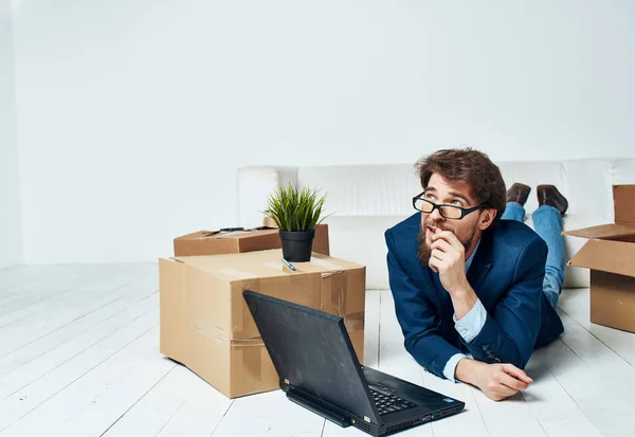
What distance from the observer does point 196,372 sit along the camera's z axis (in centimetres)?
229

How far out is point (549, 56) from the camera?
461 cm

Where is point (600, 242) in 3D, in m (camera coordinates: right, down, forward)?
(1.05, 0.09, 2.73)

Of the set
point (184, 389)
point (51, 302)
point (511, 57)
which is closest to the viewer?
point (184, 389)

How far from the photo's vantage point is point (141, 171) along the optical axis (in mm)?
4891

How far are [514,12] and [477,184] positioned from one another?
289 centimetres

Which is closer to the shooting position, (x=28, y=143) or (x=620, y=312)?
(x=620, y=312)

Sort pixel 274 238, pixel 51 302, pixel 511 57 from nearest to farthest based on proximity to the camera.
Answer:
1. pixel 274 238
2. pixel 51 302
3. pixel 511 57

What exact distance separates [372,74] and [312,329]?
124 inches

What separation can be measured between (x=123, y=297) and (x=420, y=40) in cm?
246

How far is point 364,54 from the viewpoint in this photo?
4.71m

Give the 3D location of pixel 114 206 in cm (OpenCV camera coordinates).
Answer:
(-137, -8, 494)

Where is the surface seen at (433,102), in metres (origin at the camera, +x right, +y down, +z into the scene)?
(0.74, -0.74, 4.68)

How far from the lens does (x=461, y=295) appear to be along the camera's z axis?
2020mm

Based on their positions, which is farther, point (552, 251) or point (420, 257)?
point (552, 251)

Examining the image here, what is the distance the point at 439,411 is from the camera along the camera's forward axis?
74.4 inches

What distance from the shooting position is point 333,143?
187 inches

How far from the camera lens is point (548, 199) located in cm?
359

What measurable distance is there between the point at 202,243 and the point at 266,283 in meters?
0.73

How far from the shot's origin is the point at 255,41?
4777 mm

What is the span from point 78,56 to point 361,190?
221 cm

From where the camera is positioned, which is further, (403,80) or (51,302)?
(403,80)

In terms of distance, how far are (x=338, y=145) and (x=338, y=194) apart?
0.80 meters
